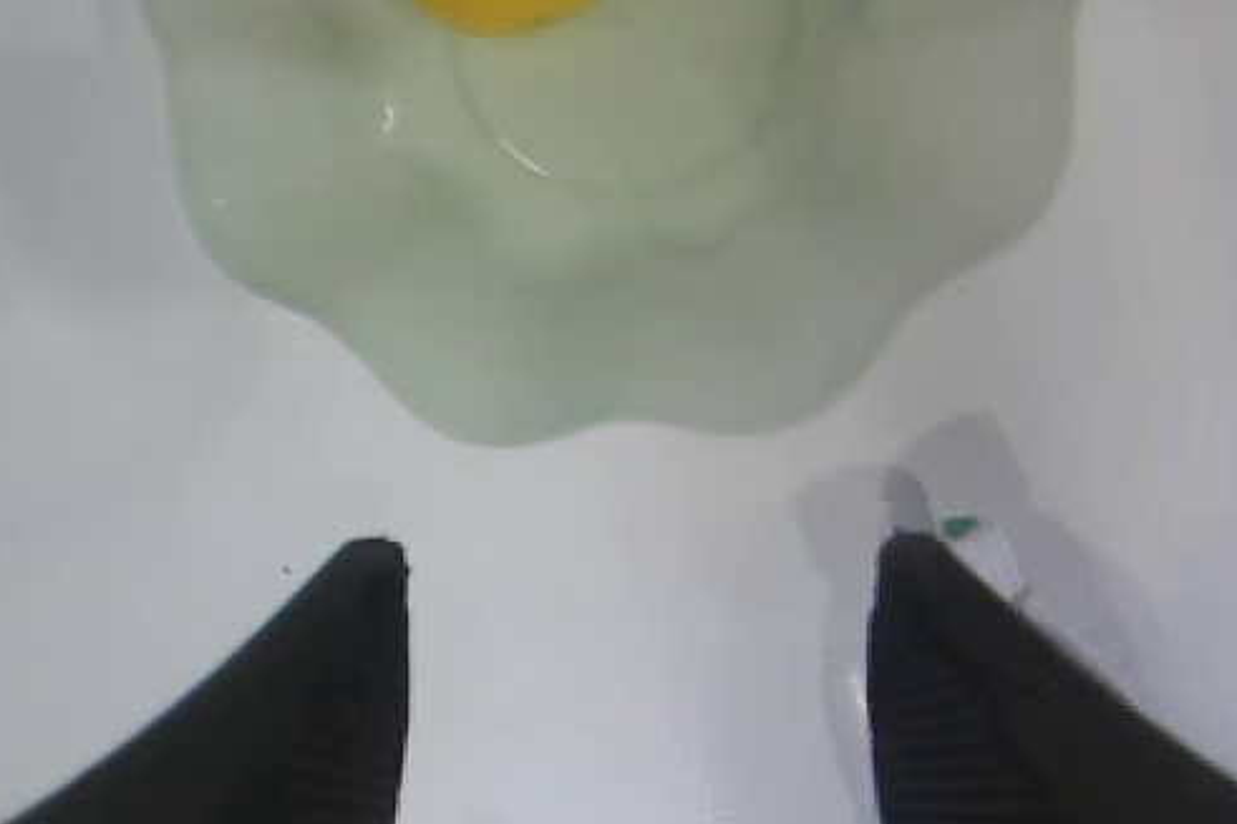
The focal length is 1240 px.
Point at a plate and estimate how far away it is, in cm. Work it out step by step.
Position in the image: (641, 240)
Endpoints: (167, 90), (1071, 90)
Span in pixels = 1071 − 167 = 904 px
Physical span ≈ 22.4 cm
Distance = focal length × physical span ÷ span in pixels = 1240 × 22.4 ÷ 904 = 30.7 cm
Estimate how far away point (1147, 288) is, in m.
0.325
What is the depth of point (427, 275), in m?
0.330
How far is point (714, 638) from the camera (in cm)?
33.1
